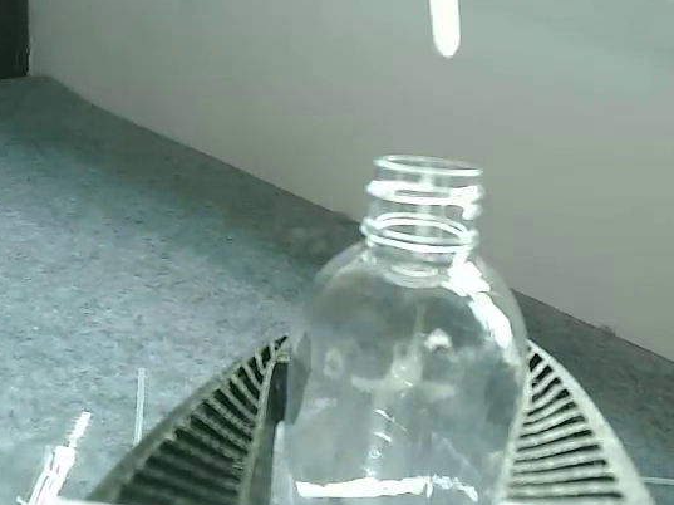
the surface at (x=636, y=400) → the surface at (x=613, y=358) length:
4.5 cm
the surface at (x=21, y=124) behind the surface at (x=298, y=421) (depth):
48.2 cm
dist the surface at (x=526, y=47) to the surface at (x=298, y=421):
39.4 cm
